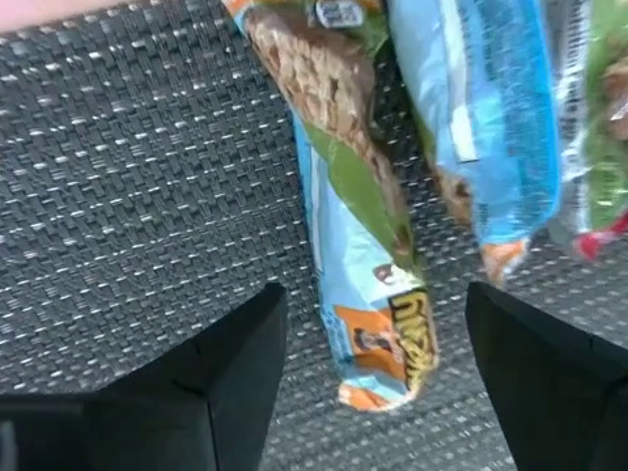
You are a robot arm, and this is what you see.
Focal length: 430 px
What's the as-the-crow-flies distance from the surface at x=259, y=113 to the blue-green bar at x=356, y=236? 4 centimeters
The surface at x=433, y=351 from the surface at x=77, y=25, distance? 13 centimeters
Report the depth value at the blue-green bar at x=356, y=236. 10 centimeters
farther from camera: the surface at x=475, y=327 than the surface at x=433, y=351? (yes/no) no
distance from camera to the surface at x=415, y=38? 10 centimeters
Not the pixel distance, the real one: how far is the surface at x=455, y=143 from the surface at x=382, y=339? 6 centimeters
